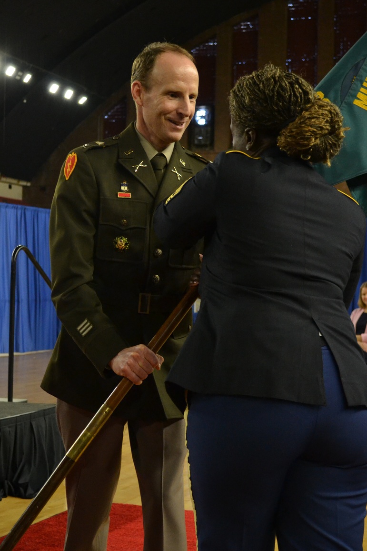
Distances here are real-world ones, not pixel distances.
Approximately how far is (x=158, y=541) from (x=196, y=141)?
1249cm

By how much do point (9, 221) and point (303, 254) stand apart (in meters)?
11.2

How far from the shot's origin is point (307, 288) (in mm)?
1414

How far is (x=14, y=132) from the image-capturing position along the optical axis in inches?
522

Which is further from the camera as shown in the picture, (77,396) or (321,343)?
(77,396)

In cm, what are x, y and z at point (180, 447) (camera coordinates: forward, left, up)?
(199, 1, -46)

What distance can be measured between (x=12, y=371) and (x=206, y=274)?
3.43 m

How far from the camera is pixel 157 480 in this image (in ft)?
6.35

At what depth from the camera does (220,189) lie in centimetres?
142

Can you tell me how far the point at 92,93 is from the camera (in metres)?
14.2

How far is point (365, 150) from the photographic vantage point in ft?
7.20

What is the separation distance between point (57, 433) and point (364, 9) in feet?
37.3

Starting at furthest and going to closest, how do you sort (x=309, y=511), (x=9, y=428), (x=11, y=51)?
(x=11, y=51)
(x=9, y=428)
(x=309, y=511)

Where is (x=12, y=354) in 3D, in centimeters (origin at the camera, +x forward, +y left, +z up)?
(477, 109, -50)

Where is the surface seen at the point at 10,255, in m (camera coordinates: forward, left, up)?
(12.27, 2.83, 0.33)

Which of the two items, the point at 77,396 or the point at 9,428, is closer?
the point at 77,396

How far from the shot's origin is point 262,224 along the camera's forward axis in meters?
1.40

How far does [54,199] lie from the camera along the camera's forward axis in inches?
76.6

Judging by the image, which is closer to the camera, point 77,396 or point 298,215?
point 298,215

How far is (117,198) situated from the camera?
1948 millimetres

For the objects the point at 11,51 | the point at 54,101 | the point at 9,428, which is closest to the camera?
the point at 9,428

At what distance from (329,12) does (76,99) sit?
487cm

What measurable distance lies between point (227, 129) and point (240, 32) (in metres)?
1.86
